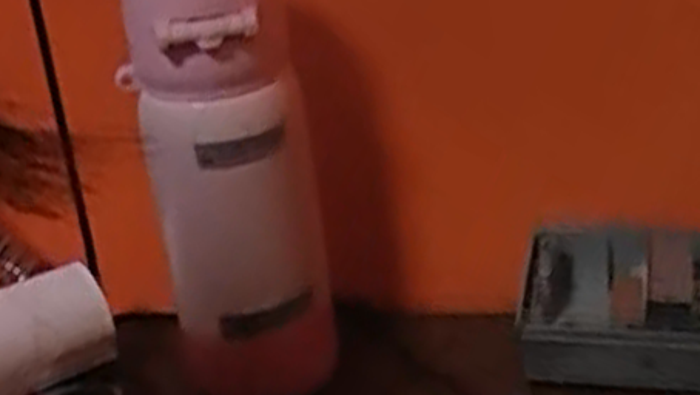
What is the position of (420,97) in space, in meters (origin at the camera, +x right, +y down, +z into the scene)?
(0.030, -0.043, 0.514)

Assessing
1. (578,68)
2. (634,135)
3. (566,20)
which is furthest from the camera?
(634,135)

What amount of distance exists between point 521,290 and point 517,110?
0.688 feet

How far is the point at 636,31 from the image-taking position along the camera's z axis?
0.32 m

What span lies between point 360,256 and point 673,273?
0.649 ft

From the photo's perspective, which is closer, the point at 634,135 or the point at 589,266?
the point at 634,135

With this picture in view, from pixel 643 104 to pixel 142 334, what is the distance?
12.44 inches

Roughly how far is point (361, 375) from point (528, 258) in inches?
4.13

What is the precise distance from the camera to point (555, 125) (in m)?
0.45

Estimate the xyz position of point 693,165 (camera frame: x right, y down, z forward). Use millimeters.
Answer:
(128, -12, 438)

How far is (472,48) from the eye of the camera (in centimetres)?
43.1

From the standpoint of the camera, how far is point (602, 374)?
20.86 inches

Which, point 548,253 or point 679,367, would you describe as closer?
point 679,367

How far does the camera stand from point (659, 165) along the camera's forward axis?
0.45 metres

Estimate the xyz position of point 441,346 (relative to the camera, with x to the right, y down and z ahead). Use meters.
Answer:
(0.044, 0.072, 0.576)

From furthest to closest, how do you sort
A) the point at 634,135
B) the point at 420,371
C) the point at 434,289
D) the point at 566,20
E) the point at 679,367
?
the point at 434,289, the point at 420,371, the point at 679,367, the point at 634,135, the point at 566,20

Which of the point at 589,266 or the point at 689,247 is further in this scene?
the point at 589,266

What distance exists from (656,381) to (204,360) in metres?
0.22

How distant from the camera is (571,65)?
382 mm

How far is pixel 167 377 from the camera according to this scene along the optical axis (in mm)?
596

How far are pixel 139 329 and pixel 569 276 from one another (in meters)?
0.22

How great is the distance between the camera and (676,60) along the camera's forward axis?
1.093ft

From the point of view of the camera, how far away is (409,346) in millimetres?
586
